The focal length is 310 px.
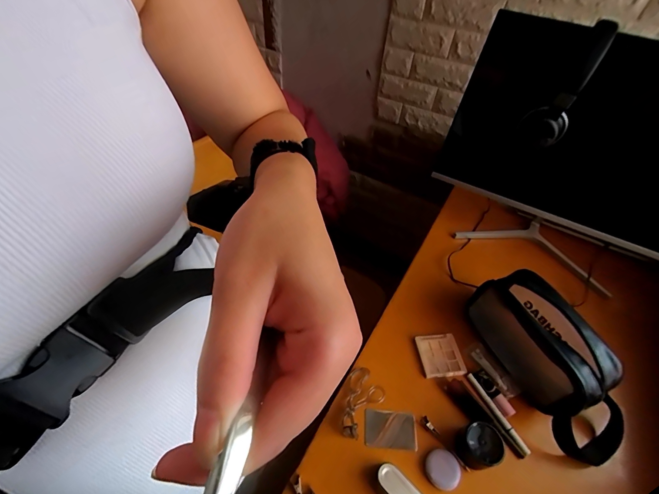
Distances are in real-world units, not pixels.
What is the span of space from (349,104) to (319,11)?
287 mm

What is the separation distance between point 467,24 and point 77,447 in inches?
40.73

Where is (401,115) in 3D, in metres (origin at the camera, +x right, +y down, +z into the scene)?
(0.237, -0.439, 1.034)

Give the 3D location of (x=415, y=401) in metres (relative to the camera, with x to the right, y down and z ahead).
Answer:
(0.135, 0.244, 0.488)

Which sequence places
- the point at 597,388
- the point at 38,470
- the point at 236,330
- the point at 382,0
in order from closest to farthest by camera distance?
the point at 236,330
the point at 38,470
the point at 597,388
the point at 382,0

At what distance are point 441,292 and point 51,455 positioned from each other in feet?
1.927

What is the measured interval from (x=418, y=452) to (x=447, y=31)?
96.9 centimetres

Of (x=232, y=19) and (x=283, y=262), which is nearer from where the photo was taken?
(x=283, y=262)

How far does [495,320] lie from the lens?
1.738 ft

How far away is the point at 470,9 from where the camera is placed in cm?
76.3

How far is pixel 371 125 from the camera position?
44.28 inches

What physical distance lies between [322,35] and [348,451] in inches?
44.47

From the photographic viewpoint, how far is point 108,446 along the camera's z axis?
18.9cm

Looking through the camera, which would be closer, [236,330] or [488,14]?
[236,330]

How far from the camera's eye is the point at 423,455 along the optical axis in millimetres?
447

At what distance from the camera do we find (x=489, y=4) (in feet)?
2.443

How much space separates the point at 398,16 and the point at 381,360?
0.903m

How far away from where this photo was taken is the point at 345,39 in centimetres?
98.0

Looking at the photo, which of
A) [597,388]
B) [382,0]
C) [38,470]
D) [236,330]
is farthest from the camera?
[382,0]

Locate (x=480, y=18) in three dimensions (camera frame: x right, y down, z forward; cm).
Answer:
(37.0, -56.1, 76.2)

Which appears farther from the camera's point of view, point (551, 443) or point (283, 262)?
point (551, 443)

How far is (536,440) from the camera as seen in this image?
478 mm

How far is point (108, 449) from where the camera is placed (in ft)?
0.619
